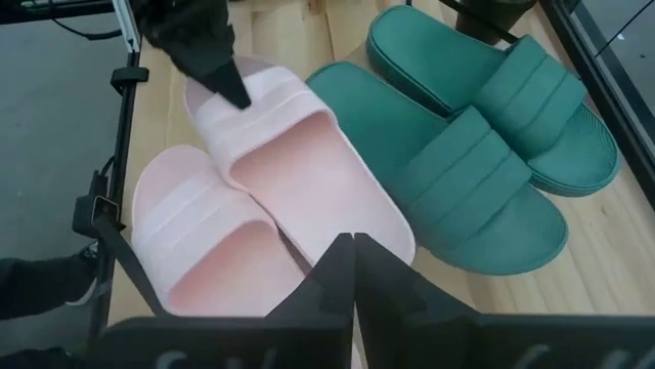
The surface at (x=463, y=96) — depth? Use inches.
about 12.2 in
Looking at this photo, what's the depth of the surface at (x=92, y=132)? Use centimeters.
about 156.1 cm
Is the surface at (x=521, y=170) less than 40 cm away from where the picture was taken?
yes
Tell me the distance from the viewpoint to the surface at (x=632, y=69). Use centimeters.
about 152.2 cm
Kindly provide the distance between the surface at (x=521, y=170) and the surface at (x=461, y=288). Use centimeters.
about 20.8 cm
